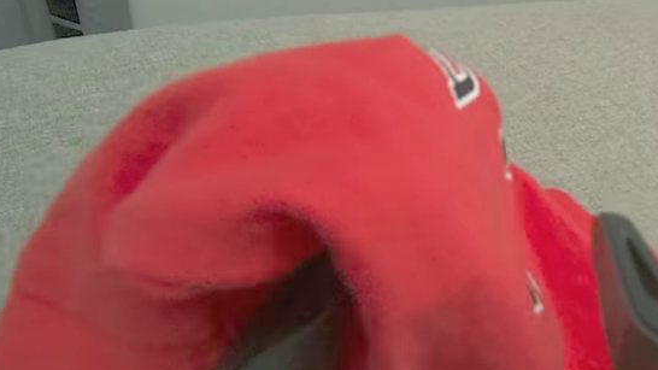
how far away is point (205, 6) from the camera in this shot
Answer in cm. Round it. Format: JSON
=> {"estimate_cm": 61}
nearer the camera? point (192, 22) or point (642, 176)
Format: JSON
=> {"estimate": "point (642, 176)"}
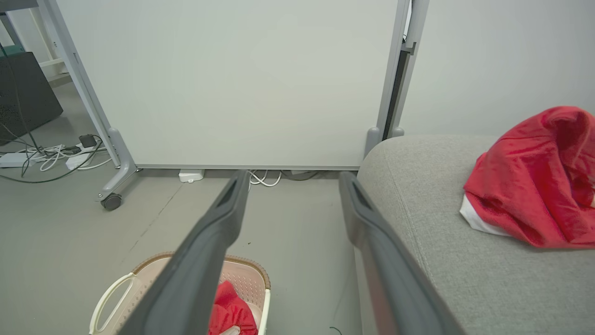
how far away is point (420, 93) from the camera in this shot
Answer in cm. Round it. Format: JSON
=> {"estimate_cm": 69}
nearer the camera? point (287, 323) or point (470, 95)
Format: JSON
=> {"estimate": "point (287, 323)"}
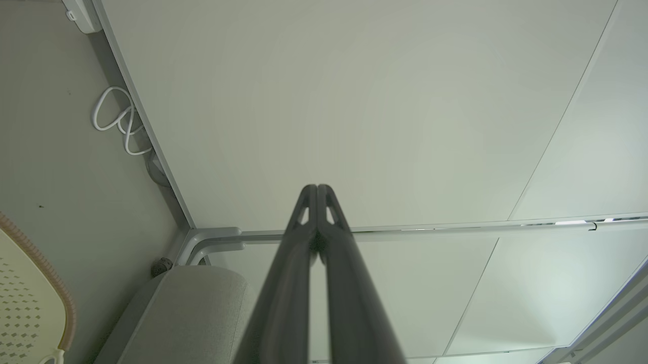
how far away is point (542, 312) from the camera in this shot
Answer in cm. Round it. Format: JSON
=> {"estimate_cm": 124}
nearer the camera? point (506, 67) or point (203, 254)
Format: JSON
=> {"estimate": "point (506, 67)"}
